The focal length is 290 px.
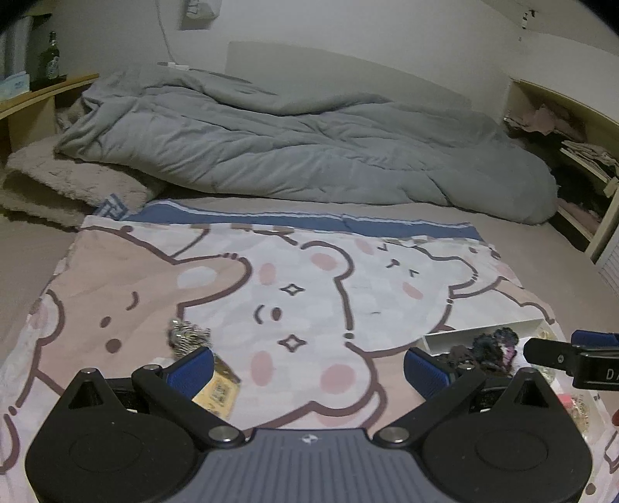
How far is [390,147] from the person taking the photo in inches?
30.32

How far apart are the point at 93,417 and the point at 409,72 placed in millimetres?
1410

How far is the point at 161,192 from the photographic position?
63.9 centimetres

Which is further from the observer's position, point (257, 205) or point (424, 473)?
point (257, 205)

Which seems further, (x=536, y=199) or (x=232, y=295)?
(x=536, y=199)

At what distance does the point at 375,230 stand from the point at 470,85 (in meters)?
1.14

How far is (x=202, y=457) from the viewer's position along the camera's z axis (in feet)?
0.17

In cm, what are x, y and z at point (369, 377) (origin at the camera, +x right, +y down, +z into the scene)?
(7.8, 12.2, 35.4)

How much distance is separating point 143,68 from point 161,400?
100.5 centimetres

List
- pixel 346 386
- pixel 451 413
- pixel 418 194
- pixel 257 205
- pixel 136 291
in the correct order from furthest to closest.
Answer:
pixel 418 194 > pixel 257 205 > pixel 136 291 > pixel 346 386 > pixel 451 413

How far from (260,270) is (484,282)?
18.24 inches

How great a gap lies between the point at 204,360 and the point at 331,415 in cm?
23.0

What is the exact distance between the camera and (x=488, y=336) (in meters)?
0.36

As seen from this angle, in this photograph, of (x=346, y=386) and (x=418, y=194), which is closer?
(x=346, y=386)

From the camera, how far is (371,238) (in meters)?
0.58

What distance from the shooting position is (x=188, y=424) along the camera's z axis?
0.06m

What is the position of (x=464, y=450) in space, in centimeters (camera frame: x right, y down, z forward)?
(3.4, 3.7, 4.9)

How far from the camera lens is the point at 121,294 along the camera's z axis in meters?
0.38

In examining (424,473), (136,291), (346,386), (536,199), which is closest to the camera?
(424,473)

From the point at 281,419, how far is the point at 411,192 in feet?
2.35

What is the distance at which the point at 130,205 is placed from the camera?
20.84 inches

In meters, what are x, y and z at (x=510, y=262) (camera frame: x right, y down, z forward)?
(0.559, -0.057, 0.658)

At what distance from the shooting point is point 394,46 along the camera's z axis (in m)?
0.88
